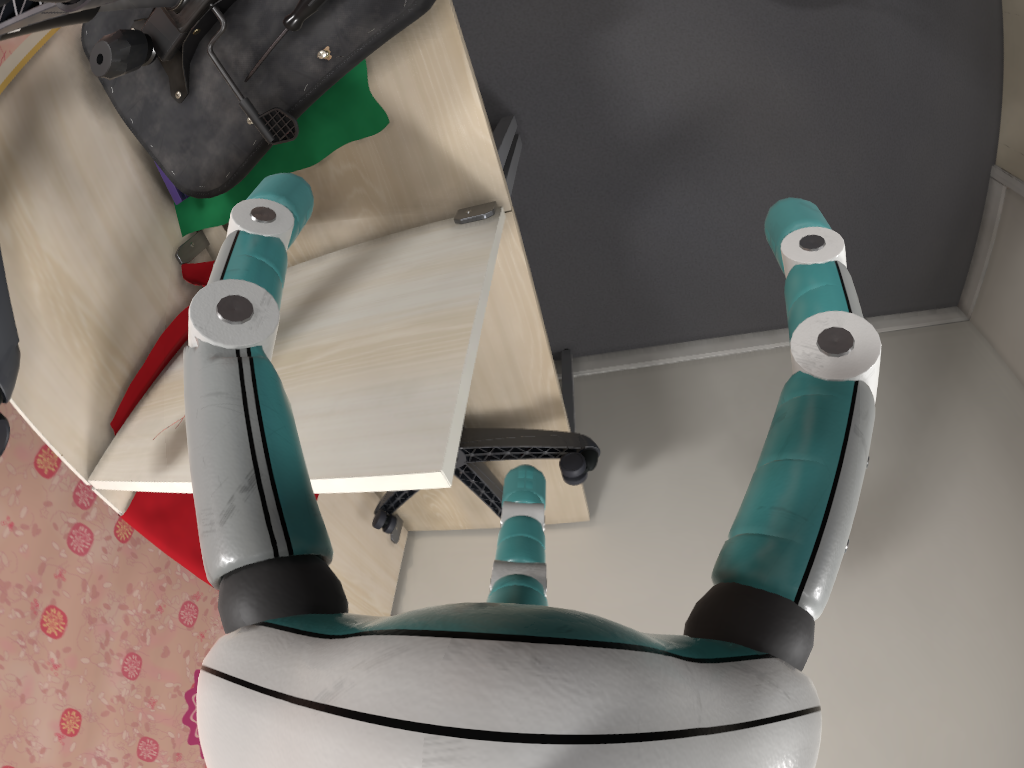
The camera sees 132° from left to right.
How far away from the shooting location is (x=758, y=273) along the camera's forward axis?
144.3cm

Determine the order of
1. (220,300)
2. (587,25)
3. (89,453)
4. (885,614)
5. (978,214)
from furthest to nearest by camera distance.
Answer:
(978,214), (587,25), (885,614), (89,453), (220,300)

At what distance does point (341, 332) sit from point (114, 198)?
1.684 feet

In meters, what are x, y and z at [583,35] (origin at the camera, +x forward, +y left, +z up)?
(0.972, -0.202, 0.985)

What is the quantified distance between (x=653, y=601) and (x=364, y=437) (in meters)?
0.997

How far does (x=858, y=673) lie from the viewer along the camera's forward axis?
68.2 cm

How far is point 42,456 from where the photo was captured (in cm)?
39.7

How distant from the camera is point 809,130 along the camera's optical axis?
1.051 metres

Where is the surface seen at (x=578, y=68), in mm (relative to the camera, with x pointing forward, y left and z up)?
(1044, -192, 909)

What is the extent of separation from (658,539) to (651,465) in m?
0.262

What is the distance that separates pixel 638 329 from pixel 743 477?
0.712 m

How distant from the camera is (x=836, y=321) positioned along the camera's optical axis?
0.065 meters

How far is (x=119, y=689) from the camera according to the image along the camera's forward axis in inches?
15.75

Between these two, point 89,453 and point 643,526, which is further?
point 643,526

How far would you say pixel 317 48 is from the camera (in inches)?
15.92

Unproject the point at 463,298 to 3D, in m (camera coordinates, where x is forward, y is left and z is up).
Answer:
(0.441, 0.049, 0.087)

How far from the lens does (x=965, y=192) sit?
1005 mm

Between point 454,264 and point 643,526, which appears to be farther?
point 643,526

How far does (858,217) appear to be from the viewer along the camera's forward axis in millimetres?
1215

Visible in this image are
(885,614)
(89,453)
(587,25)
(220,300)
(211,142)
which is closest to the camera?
(220,300)

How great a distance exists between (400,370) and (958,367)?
2.093 m

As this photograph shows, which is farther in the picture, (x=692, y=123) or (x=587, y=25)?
(x=692, y=123)

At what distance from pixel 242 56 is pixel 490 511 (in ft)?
3.902
